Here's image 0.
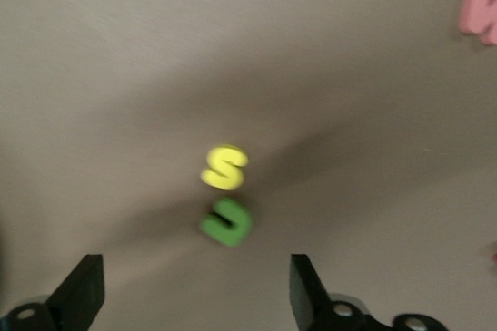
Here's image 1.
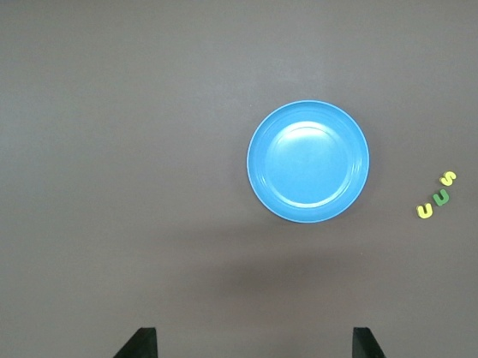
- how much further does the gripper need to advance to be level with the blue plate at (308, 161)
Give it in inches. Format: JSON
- {"result_in": 16}
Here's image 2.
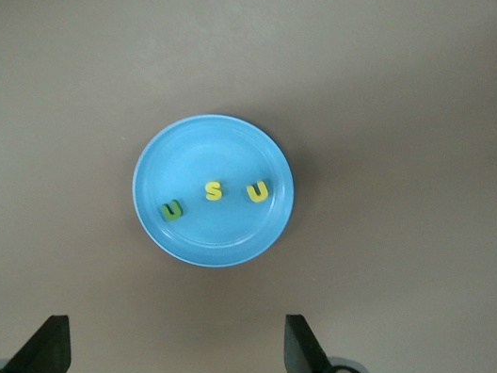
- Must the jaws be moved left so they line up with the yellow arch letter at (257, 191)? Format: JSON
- {"result": false}
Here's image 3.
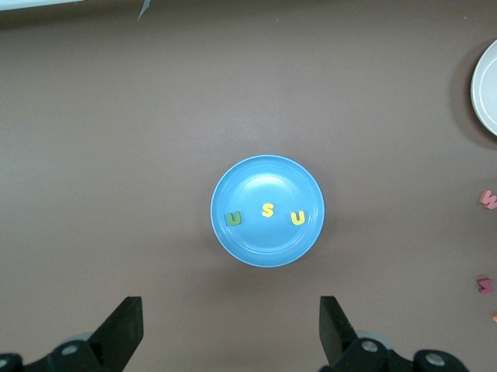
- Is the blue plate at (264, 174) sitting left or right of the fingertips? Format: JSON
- {"result": "right"}
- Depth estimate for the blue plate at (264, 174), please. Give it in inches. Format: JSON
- {"result_in": 21}
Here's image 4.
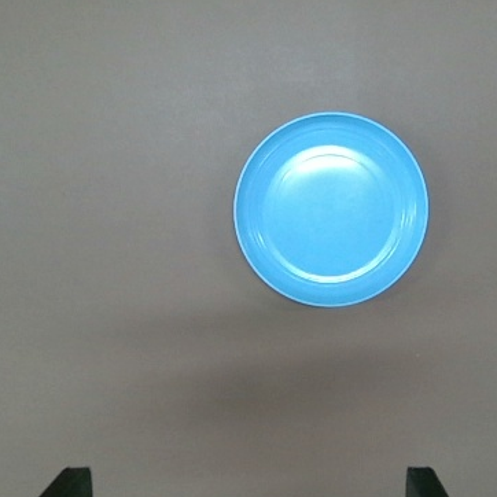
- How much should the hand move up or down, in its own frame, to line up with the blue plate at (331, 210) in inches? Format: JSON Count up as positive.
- {"up_in": 4}
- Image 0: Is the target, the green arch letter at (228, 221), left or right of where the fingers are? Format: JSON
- {"result": "right"}
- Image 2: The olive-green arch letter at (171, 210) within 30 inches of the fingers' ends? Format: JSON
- {"result": true}
